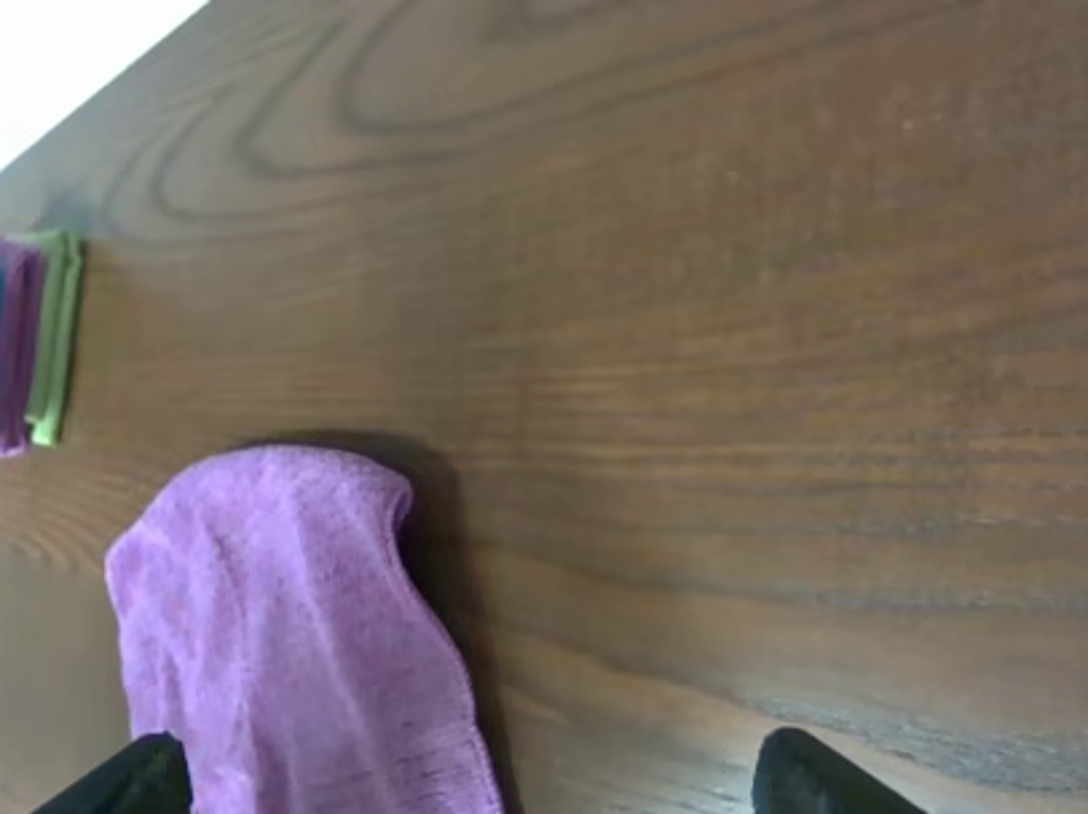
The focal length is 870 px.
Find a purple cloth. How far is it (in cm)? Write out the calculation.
Pixel: (20, 263)
Opposite edges: (6, 242), (25, 450)
Span in pixels = √((25 − 6)² + (450 − 242)²) = 209 px
Physical span ≈ 14.9 cm
Depth = focal length × physical span / span in pixels = 870 × 14.9 / 209 = 62.0 cm
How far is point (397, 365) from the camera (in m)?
0.349
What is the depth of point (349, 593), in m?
0.337
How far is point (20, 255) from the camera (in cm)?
60.9
